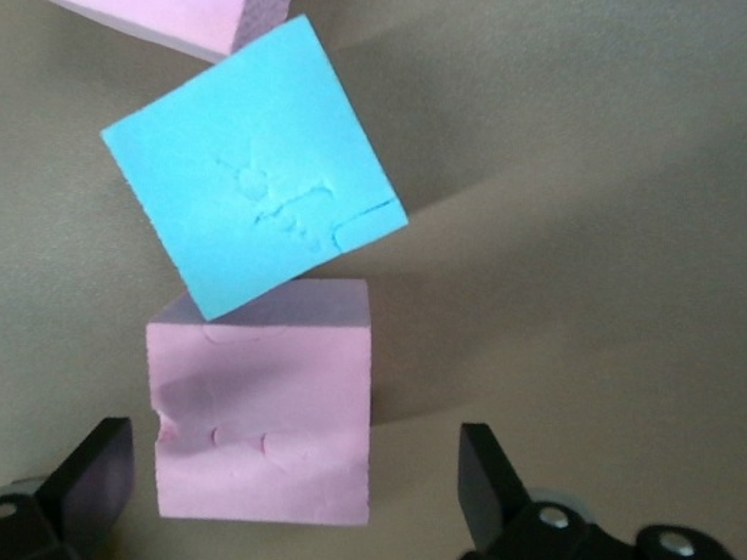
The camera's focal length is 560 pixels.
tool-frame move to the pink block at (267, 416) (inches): 0.3 left / 0.6 up / 0.3 back
